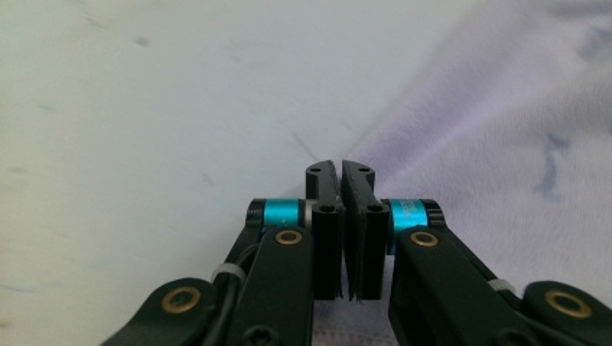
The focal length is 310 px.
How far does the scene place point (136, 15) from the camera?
189 mm

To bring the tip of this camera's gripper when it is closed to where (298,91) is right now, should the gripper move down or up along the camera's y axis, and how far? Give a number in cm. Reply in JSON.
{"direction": "up", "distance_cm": 4.7}

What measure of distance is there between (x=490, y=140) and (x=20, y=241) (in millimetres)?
199

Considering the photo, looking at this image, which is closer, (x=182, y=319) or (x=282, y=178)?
(x=182, y=319)

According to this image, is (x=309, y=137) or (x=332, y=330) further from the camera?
(x=309, y=137)

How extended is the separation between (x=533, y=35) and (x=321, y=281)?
17.6cm

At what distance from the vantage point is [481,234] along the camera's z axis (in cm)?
11.7

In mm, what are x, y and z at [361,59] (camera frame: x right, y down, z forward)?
(29, -59, 162)

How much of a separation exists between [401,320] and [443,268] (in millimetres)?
20

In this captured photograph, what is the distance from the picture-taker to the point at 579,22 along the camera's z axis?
0.17m

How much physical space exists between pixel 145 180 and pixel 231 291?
9.3cm

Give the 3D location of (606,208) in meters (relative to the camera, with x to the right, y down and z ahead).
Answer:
(0.116, 0.014, 0.120)

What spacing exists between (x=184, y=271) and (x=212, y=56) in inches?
4.42

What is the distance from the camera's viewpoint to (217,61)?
0.546 feet

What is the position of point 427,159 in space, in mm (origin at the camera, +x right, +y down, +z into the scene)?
(51, -6, 130)

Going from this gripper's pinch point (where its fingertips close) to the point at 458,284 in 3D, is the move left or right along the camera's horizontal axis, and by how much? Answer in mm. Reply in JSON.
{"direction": "right", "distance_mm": 18}

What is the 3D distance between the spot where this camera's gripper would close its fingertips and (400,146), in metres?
0.04

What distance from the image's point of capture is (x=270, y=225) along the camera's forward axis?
0.267 feet

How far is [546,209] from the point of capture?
12.1 centimetres

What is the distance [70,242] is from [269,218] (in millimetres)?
95

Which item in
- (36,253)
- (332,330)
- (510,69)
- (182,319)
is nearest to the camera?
(182,319)

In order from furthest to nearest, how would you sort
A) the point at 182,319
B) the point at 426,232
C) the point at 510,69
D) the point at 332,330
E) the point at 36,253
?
the point at 510,69 > the point at 36,253 > the point at 332,330 > the point at 426,232 > the point at 182,319

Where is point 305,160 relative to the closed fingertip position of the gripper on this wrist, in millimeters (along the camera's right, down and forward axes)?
(-10, -13, 22)

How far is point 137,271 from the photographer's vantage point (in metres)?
0.12

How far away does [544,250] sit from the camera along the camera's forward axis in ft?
0.37

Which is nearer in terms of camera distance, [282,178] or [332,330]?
[332,330]

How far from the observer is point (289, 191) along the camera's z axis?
0.13m
